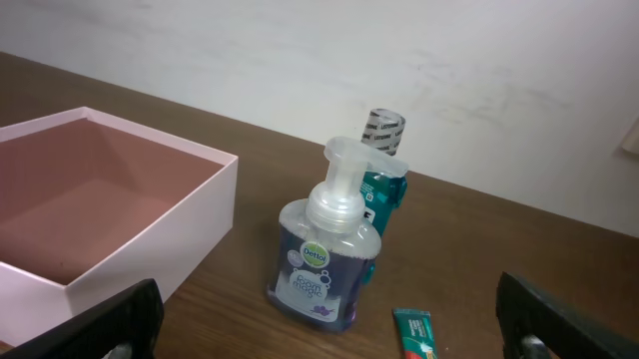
As shown by the wrist cam, the gripper reaches the toothpaste tube at (411,319) in aim by moving down.
The sideways correction needed to align the end effector with the toothpaste tube at (411,319) is 87 mm to the right.
The lateral offset of the pump soap bottle at (329,238) from the gripper fingertips is 9 mm to the right.
